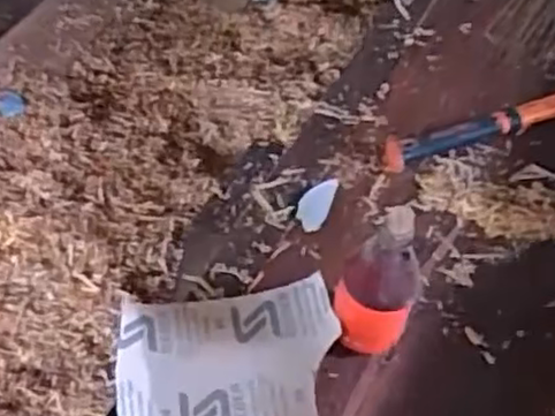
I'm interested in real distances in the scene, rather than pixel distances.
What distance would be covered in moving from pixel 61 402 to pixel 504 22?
1002mm

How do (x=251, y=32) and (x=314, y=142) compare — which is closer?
(x=314, y=142)

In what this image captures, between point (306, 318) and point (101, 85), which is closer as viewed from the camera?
point (306, 318)

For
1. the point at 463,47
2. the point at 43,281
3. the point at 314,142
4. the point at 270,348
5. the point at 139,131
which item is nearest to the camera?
the point at 270,348

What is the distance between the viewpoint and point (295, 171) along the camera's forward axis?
89.1cm

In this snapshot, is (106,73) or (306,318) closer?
(306,318)

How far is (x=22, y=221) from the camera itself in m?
1.675

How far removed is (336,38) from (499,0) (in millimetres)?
906

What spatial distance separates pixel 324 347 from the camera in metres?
0.728

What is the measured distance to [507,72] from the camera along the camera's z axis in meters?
1.012

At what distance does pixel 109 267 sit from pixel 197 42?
29.46 inches

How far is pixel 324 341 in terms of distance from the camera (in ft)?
2.384

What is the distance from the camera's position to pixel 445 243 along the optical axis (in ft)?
2.772

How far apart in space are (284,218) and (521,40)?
0.424m

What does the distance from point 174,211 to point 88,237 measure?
197 millimetres

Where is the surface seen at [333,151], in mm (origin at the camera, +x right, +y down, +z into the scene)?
(65, -67, 917)

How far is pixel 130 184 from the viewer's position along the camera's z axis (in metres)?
1.723

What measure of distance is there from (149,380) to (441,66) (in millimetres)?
568

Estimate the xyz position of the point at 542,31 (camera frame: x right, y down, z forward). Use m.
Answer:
(0.342, -0.229, 1.030)

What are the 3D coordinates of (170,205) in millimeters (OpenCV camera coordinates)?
(-237, -5, 1697)

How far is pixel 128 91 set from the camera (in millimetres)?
1934

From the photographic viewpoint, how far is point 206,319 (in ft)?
2.479

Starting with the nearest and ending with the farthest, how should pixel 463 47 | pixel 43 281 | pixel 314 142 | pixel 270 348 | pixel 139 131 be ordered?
pixel 270 348 < pixel 314 142 < pixel 463 47 < pixel 43 281 < pixel 139 131
